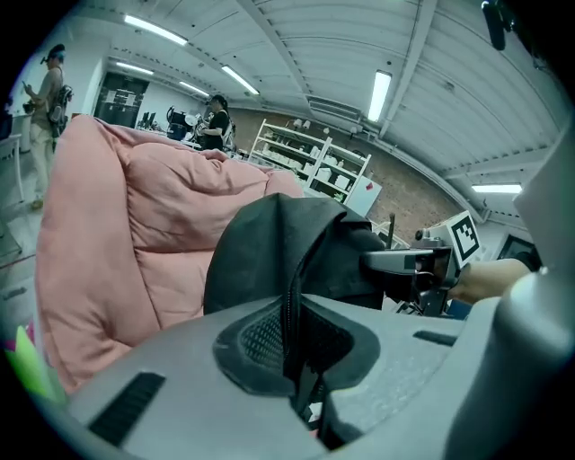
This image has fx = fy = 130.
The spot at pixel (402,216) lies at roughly 3.03 m from the camera.
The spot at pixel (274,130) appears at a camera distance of 3.39 m.
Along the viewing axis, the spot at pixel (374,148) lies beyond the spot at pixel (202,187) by 2.64 m.
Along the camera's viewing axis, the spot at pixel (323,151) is 2.98 m out.
